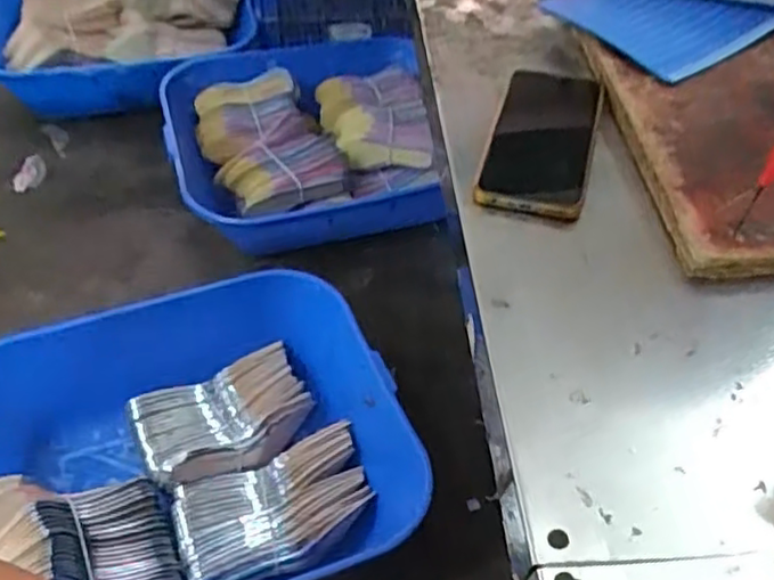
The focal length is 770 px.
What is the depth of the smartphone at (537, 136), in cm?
56.8
